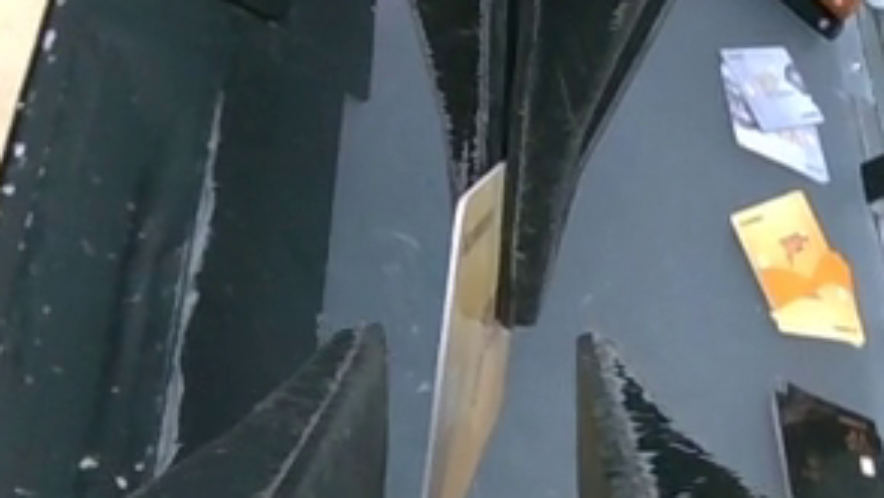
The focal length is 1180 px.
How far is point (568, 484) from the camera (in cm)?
45.4
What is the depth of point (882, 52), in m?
0.873
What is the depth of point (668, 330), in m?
0.543
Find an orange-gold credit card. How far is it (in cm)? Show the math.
Pixel: (807, 279)
Edges: (770, 201), (832, 338)
Size in the image = sqrt((832 - 770)^2 + (338 - 201)^2) = 150 px
Real size: about 8.2 cm
Distance = focal length * real size / size in the image = 1180 * 8.2 / 150 = 64.5 cm
